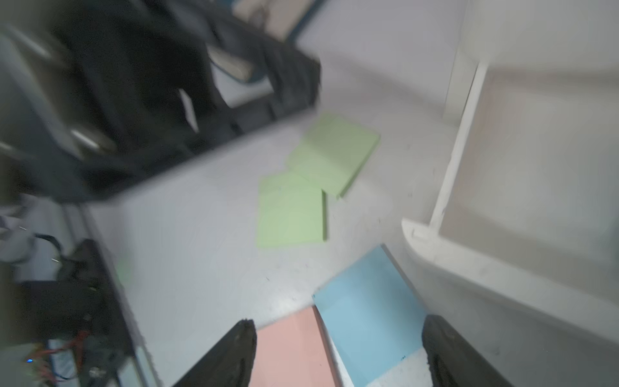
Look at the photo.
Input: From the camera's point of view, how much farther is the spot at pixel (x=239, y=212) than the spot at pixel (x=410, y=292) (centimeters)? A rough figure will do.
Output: ~8 centimeters
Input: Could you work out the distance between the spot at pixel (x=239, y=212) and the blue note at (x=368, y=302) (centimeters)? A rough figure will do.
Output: ~17 centimeters
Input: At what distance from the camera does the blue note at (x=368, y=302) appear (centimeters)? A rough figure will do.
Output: ~19 centimeters
